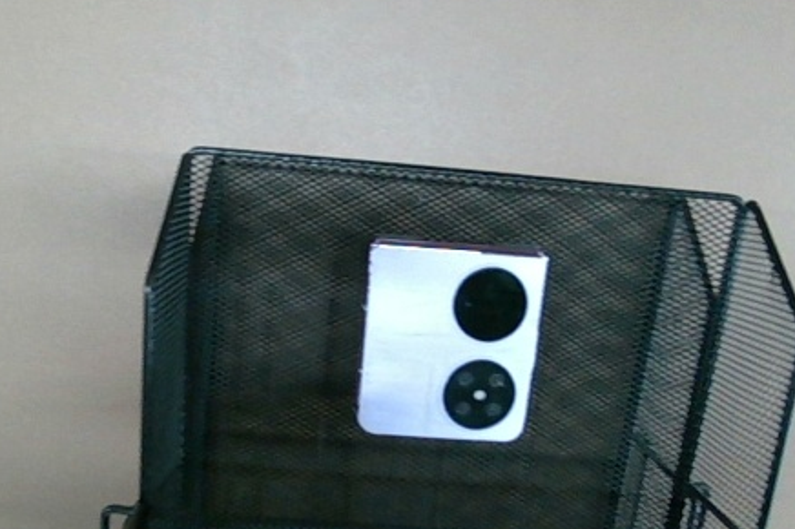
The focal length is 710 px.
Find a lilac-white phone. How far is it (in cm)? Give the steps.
Location: (449, 338)
Edge pixels: (442, 441), (459, 246)
Size in the image = √((459 − 442)² + (441 − 246)²) = 196 px
Real size ≈ 8.6 cm
Depth = focal length × real size / size in the image = 710 × 8.6 / 196 = 31.2 cm
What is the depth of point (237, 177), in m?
0.366
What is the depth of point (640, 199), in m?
0.367
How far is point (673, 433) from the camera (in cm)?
34.6
